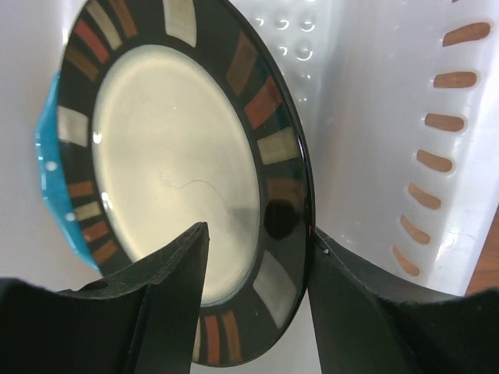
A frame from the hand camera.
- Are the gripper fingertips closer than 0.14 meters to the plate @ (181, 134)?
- Yes.
